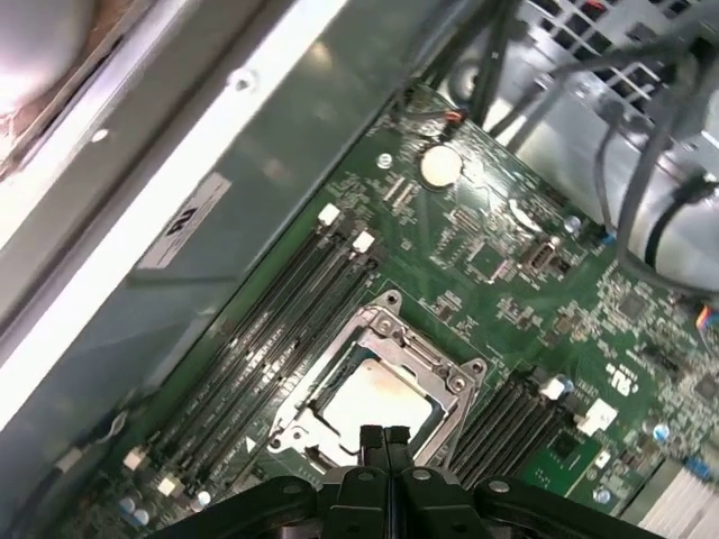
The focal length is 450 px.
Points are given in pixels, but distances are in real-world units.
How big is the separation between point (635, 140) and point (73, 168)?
0.263 metres

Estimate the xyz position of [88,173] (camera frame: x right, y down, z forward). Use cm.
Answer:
(-4.5, -1.7, 7.4)

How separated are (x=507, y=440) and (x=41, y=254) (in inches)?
8.56

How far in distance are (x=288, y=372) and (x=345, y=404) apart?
33mm

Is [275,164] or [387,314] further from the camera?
[387,314]

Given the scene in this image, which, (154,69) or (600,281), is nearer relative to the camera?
(154,69)

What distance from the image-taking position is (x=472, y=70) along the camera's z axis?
9.45 inches

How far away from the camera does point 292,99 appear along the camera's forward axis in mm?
119

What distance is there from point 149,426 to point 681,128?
0.857 feet

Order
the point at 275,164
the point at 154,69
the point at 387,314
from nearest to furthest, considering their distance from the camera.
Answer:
the point at 154,69
the point at 275,164
the point at 387,314

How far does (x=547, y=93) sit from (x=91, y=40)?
0.817ft

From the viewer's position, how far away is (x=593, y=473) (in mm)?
228

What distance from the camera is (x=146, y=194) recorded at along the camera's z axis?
2.97 inches

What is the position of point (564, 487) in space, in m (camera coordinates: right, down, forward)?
(0.093, 0.095, 0.197)

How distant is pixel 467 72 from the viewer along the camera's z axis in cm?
24.0

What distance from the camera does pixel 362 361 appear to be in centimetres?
21.8

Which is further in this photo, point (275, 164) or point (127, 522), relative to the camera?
point (127, 522)

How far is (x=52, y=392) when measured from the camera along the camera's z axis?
12.1 centimetres

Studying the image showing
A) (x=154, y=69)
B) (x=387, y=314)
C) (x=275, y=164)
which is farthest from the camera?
(x=387, y=314)

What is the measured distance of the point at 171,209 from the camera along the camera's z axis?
0.250 ft

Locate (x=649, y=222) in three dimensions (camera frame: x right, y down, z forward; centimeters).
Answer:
(15.8, -2.8, 23.8)

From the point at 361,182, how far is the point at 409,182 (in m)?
0.024

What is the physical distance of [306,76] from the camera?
118 millimetres
